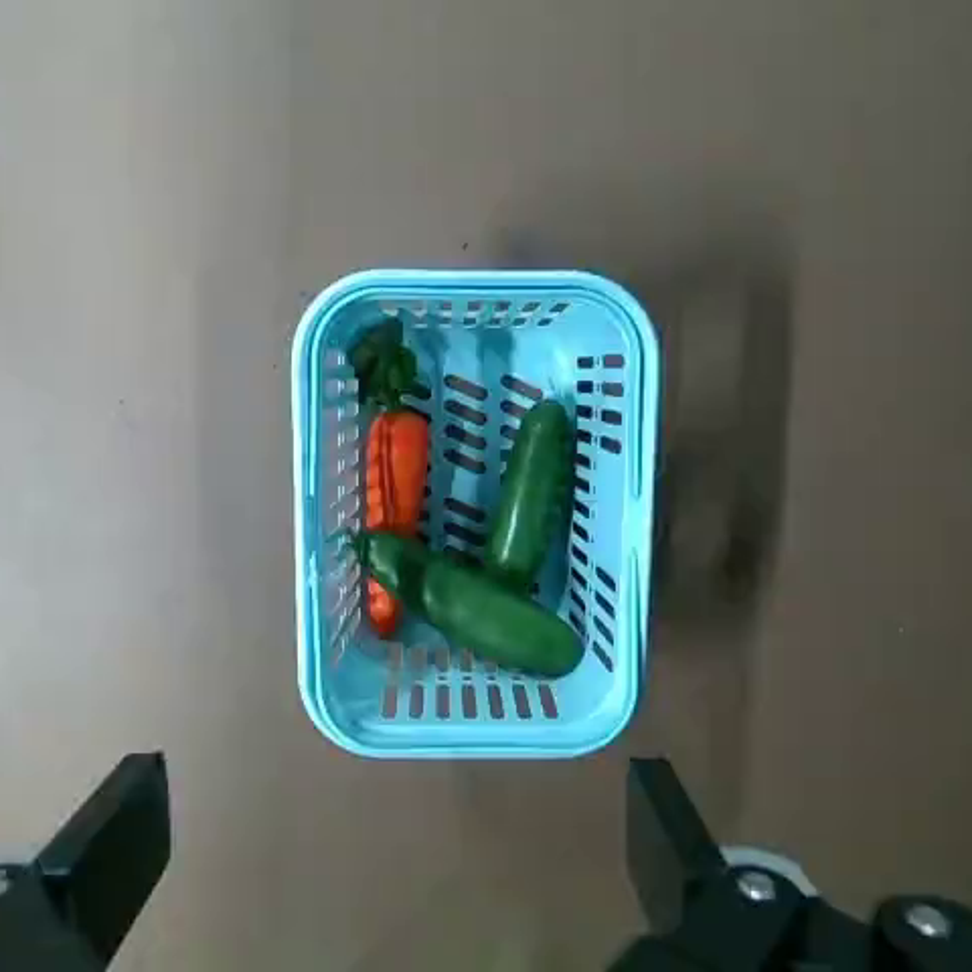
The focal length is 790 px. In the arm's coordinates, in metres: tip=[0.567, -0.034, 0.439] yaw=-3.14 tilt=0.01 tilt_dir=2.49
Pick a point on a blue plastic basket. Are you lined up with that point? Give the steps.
Blue plastic basket: at (499, 343)
Where the gripper would land: (431, 491)
Gap right in the picture ≈ 0.049 m
Gap up in the picture ≈ 0.109 m
Picture right, in the arm's axes = (cos(yaw), sin(yaw)) = (cos(-3.14), sin(-3.14)) = (-1.000, -0.002)
Picture up, in the arm's axes = (-sin(yaw), cos(yaw)) = (0.002, -1.000)
Move = gap right × picture right + gap up × picture up = 0.049 × (-1.000, -0.002) + 0.109 × (0.002, -1.000) = (-0.049, -0.109) m
Target = tip + move = (0.567, -0.034) + (-0.049, -0.109) = (0.518, -0.143) m
Length of the move = √((-0.049)² + (-0.109)²) = 0.120 m
Lined up (within 0.02 m)? 0.120 ≥ 0.02, so no
